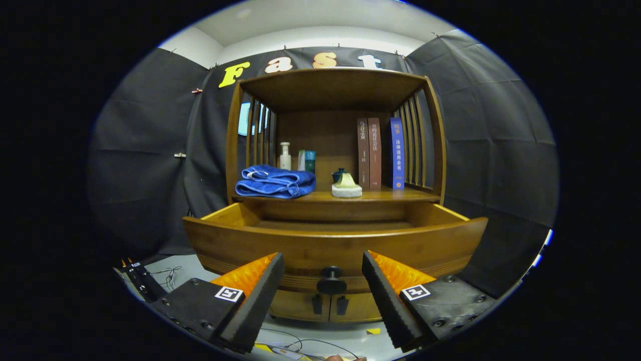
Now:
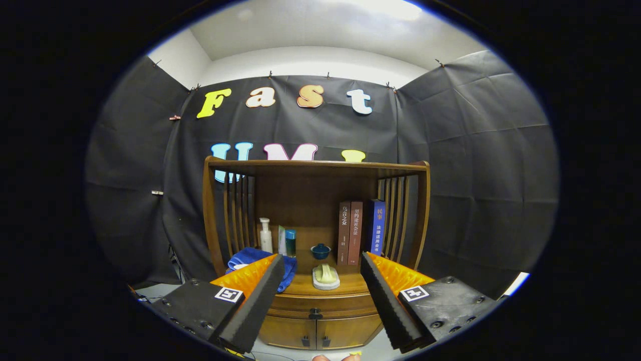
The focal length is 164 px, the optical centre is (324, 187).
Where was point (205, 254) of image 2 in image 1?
hidden
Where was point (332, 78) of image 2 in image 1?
[343, 48]
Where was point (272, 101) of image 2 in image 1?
[289, 66]
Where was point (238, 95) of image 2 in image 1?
[257, 65]
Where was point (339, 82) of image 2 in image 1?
[349, 50]
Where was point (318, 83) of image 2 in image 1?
[330, 51]
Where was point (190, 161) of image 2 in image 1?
[213, 122]
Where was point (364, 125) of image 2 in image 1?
hidden
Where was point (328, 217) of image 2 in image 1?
[348, 146]
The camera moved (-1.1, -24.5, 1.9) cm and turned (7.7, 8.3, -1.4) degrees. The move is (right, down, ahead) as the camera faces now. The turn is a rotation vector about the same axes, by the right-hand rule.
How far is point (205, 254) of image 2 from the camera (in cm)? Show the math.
In image 1: hidden, so can't triangulate
Estimated depth ≈ 91.6 cm
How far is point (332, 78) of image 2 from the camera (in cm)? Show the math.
In image 1: (343, 48)
Lens distortion: too large to triangulate
Estimated depth ≈ 112.9 cm
